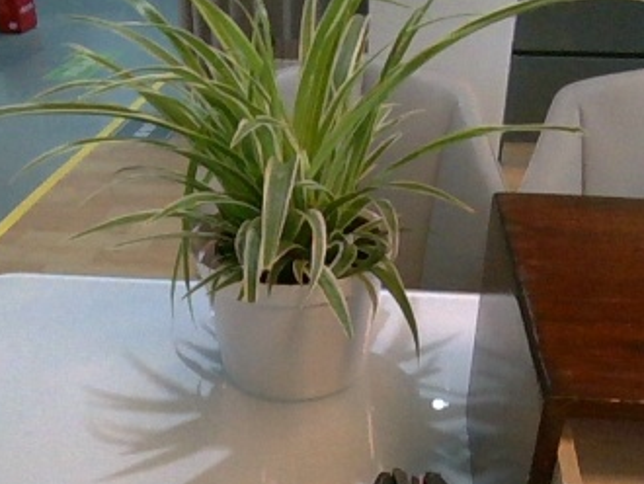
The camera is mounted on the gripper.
true distance the surface at (164, 365) to the surface at (235, 215): 20 cm
true distance the surface at (590, 285) to the surface at (447, 453): 24 cm
true distance the surface at (367, 241) to the surface at (276, 102): 13 cm
the surface at (235, 215) vs the surface at (164, 365) nearer: the surface at (235, 215)
